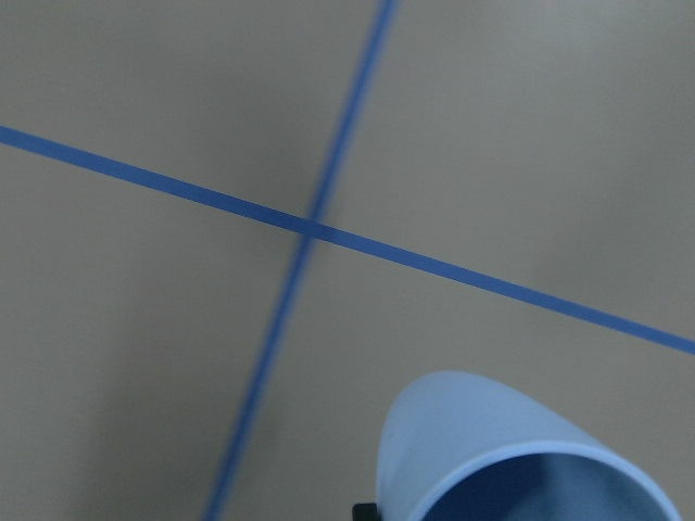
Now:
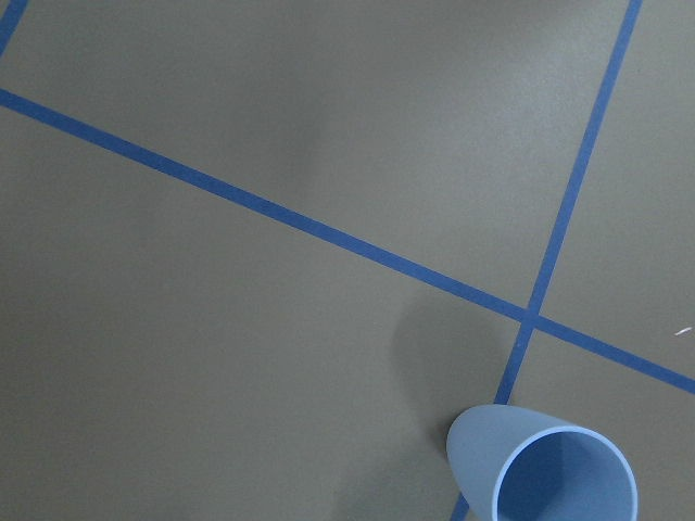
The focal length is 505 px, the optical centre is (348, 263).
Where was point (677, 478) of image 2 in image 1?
out of view
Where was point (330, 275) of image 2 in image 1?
[594, 353]
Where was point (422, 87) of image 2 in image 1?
[674, 169]
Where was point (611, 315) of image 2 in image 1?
out of view
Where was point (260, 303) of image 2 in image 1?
[536, 385]
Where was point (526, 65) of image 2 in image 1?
out of view
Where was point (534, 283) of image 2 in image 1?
out of view
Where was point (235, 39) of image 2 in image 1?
[508, 143]
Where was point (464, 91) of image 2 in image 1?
out of view
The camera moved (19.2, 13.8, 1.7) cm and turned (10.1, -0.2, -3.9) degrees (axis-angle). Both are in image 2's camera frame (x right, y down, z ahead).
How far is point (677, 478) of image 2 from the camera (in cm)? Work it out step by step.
In image 1: out of view, so can't triangulate
Estimated depth: about 37.6 cm
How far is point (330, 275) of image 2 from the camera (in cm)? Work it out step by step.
In image 1: (594, 353)
Lens distortion: small
With the camera's turn undone = (594, 353) rotated by (-10.1, 0.2, 3.9) degrees = (599, 467)
Parallax in x = 599 - 330 = 269 px
Pixels from centre = 599 - 348 = 251 px
Depth = (focal length * move right - pixels from centre * move ahead) / parallax = (505 * 19.2 - 251 * 1.7) / 269 = (9696 - 426.7) / 269 = 9269.3 / 269 = 34.5 cm
